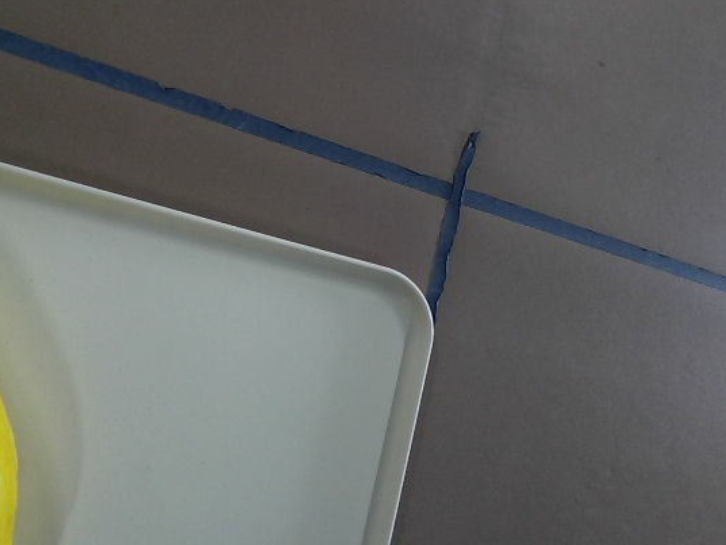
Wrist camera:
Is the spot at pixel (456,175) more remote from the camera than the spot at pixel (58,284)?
Yes.

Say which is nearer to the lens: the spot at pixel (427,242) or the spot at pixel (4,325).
The spot at pixel (4,325).

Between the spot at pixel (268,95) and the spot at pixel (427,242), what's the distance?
11.7 centimeters.

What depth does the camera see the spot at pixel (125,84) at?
30.2 centimeters.

